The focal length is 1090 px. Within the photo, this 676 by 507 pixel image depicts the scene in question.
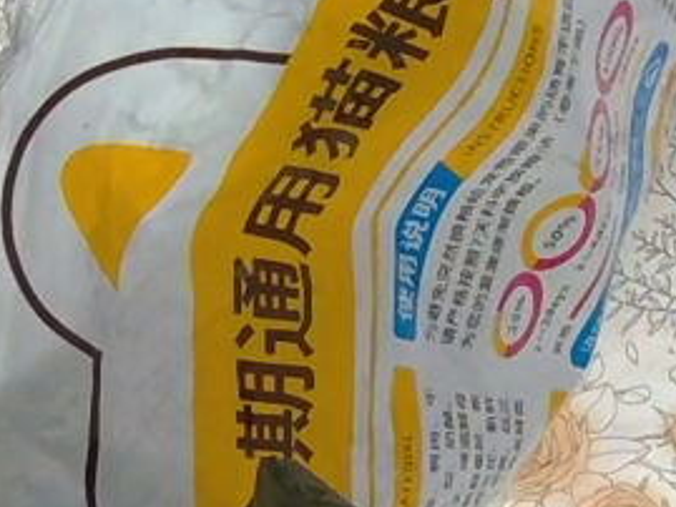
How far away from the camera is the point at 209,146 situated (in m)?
0.16

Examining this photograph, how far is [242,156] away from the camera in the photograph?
0.537 ft

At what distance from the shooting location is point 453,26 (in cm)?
18.7

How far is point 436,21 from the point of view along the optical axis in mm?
183

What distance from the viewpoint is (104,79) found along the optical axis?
0.15 m

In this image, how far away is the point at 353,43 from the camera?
171 millimetres

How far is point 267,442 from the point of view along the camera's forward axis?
6.99 inches

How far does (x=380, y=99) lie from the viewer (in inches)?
7.09
